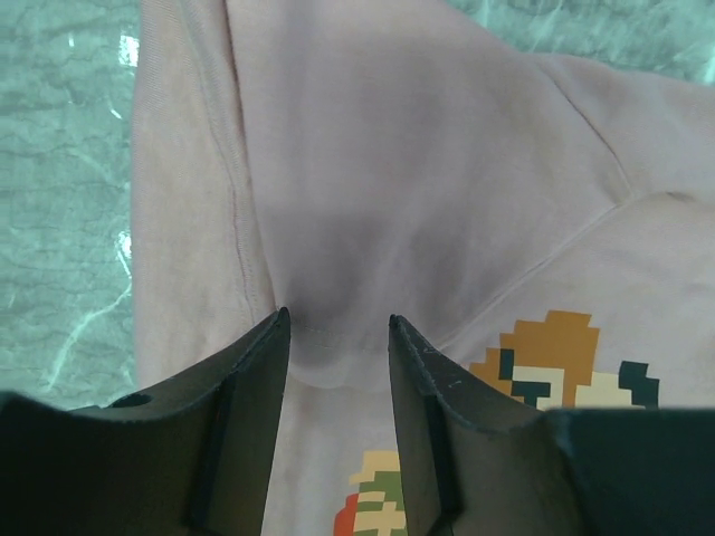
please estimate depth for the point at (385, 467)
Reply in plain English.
The estimated depth of the point at (385, 467) from the camera is 8.6in.

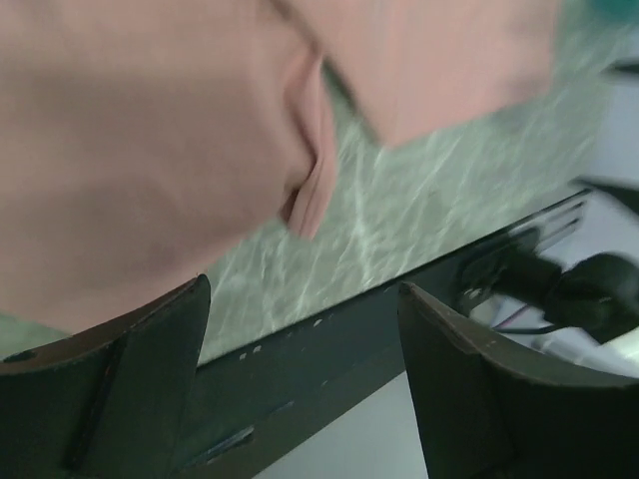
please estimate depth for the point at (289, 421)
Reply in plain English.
The estimated depth of the point at (289, 421) from the camera is 12.1in.

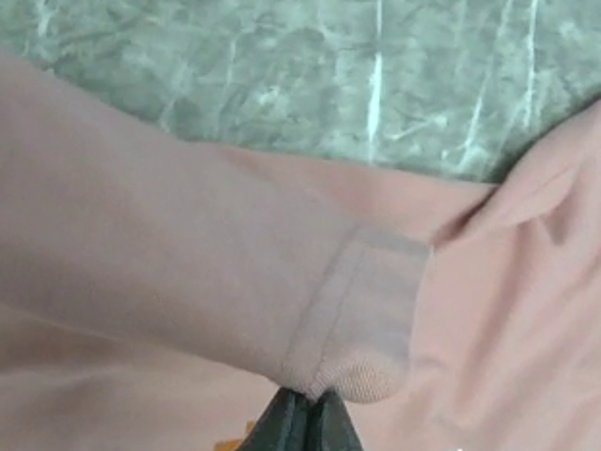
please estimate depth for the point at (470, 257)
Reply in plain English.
The estimated depth of the point at (470, 257) from the camera is 13.7in.

